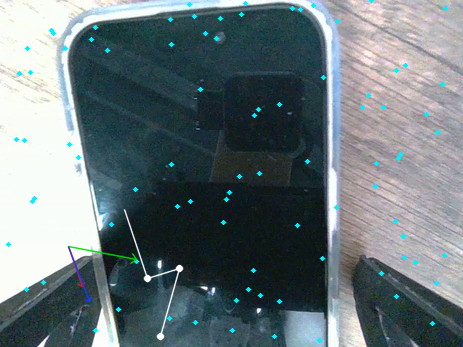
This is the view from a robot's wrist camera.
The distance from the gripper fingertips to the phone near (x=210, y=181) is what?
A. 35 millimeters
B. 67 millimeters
A
